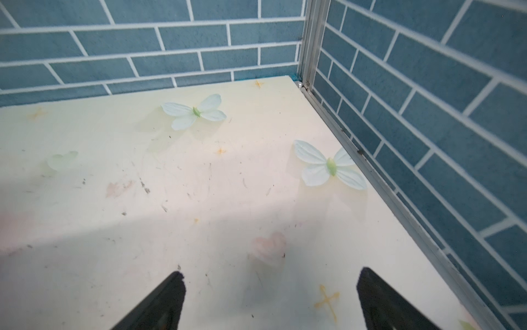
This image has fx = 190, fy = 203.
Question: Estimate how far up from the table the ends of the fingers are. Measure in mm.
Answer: 89

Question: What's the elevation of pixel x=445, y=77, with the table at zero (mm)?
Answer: 110

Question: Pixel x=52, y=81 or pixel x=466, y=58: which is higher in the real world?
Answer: pixel x=466, y=58

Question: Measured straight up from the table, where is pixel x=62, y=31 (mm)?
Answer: 84

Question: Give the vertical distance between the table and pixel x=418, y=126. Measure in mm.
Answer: 54

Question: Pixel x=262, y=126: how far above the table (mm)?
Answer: 0

